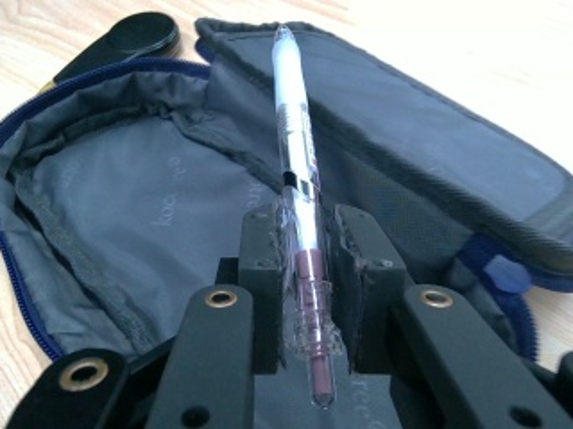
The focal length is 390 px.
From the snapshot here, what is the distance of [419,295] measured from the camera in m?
0.071

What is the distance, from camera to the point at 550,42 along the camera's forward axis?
265 mm

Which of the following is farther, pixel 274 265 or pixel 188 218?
pixel 188 218

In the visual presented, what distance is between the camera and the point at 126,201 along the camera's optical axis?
178 millimetres

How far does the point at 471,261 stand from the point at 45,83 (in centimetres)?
27.7

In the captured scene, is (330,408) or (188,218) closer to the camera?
(330,408)

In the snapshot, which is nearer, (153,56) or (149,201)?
(149,201)

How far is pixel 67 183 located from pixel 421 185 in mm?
155

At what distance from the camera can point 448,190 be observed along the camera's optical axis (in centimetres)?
12.9

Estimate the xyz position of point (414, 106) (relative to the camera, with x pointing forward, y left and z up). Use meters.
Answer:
(0.188, -0.061, 0.052)

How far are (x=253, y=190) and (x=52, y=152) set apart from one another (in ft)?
0.332

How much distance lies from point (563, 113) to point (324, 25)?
0.536 feet

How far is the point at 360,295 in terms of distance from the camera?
7.5 cm

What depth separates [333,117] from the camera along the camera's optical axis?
0.153 m

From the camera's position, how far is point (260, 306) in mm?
75

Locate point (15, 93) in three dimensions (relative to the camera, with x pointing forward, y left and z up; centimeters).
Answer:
(25.0, 18.0, 8.0)

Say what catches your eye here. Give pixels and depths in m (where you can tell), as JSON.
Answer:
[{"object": "clear pen", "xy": [294, 115]}, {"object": "open dark grey pencil case", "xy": [128, 206], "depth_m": 0.177}]

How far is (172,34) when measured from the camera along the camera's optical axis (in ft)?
0.838
